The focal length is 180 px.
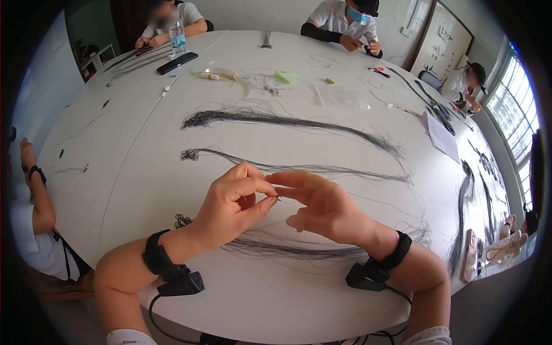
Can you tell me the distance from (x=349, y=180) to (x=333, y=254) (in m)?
0.138

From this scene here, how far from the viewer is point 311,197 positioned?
232mm

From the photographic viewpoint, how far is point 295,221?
0.202 metres

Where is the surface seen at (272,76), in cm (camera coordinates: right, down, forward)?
(-0.9, -27.1, 44.2)

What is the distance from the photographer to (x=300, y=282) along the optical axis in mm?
222

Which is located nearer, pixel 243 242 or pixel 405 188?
pixel 243 242

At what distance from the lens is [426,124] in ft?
1.449

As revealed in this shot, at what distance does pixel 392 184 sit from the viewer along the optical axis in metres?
0.317

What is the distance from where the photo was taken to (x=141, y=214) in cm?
24.1

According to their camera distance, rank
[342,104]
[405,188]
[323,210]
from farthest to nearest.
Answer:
[342,104]
[405,188]
[323,210]

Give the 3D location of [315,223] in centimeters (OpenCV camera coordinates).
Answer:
(4.4, 5.6, 18.7)

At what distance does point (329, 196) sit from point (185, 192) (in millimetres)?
232

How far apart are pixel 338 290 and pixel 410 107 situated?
67.8cm

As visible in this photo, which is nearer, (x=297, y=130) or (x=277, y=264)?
(x=277, y=264)

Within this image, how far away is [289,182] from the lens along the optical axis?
0.726 feet

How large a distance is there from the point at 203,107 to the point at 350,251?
42.2cm

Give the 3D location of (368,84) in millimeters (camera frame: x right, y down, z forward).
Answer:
(332, -318, 506)

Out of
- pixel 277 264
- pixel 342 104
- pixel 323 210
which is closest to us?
pixel 323 210

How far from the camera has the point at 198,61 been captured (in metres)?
0.509

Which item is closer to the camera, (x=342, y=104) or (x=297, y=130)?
(x=297, y=130)

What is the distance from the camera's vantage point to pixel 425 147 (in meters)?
0.388

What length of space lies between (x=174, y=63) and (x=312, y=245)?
2.472 feet

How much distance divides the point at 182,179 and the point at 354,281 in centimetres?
32.1
